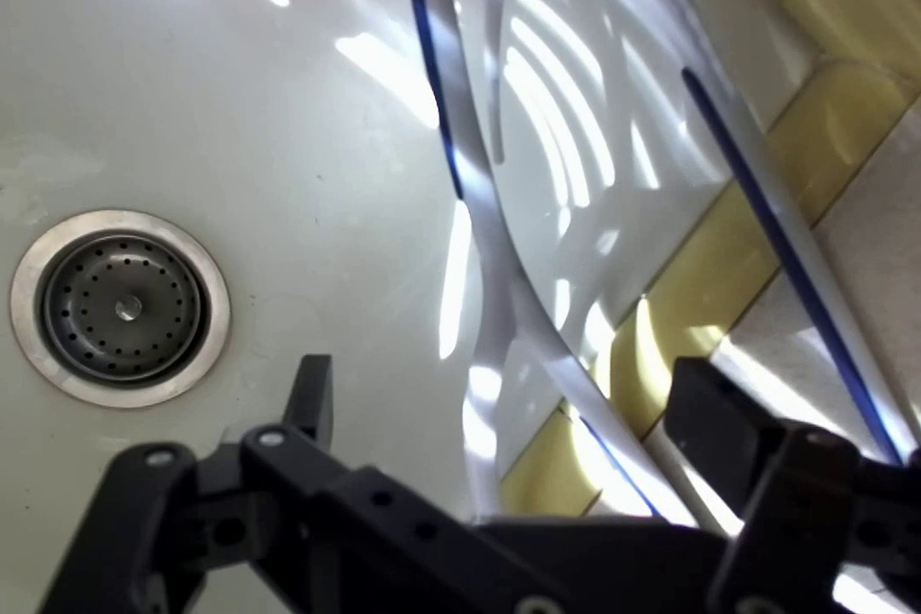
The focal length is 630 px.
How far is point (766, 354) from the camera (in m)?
0.197
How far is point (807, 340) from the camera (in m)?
0.198
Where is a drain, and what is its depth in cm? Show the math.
Pixel: (119, 291)
Edges: (16, 274), (223, 343)
Apparent span = sqrt((223 - 16)^2 + (343 - 274)^2) = 218 px
True span ≈ 11.0 cm
Distance from the camera = focal length * true span / apparent span = 630 * 11.0 / 218 = 31.8 cm
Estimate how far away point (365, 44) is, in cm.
31.0
